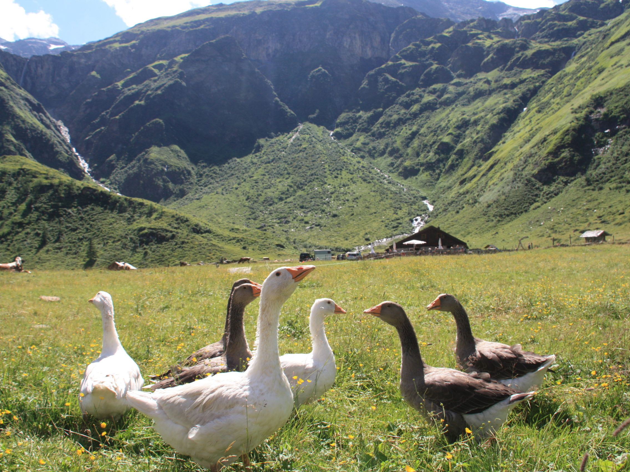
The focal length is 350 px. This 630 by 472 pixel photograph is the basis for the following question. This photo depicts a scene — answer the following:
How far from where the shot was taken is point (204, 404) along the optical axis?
3.34 metres

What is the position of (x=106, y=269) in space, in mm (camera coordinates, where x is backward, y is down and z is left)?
(-39225, 3836, 23753)

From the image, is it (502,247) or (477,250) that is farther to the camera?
(502,247)

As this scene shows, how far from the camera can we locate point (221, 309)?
1141 centimetres

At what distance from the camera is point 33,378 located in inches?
193

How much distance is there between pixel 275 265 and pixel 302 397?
2724cm

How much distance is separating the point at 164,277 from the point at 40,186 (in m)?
66.4

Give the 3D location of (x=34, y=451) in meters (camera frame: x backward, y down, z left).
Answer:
(-3.31, 2.09, 2.72)

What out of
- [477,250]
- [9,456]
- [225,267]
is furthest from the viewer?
[477,250]

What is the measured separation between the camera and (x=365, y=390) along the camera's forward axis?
17.4 ft

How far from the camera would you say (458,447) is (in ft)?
12.1

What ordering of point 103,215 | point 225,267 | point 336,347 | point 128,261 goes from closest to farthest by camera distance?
1. point 336,347
2. point 225,267
3. point 128,261
4. point 103,215

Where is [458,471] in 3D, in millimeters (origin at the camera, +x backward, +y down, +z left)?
(-3219, 2117, -1283)

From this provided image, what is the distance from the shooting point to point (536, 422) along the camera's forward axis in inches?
169

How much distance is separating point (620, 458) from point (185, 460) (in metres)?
4.06

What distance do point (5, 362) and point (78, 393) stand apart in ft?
7.84

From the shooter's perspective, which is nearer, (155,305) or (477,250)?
(155,305)

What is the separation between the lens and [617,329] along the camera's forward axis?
7254 mm

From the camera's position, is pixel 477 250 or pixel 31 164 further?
pixel 31 164

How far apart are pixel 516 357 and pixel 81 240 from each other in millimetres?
73579

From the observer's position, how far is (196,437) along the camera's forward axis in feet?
10.4

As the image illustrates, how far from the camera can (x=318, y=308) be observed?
546 cm

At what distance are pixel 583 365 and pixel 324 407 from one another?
428 centimetres
